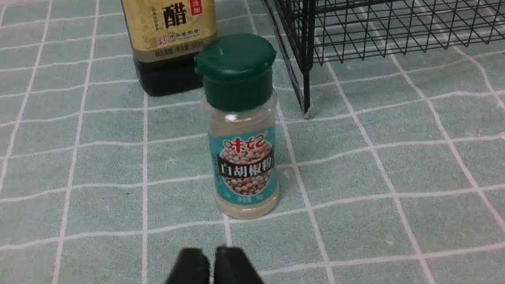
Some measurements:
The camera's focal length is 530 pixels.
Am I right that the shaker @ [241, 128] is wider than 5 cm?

No

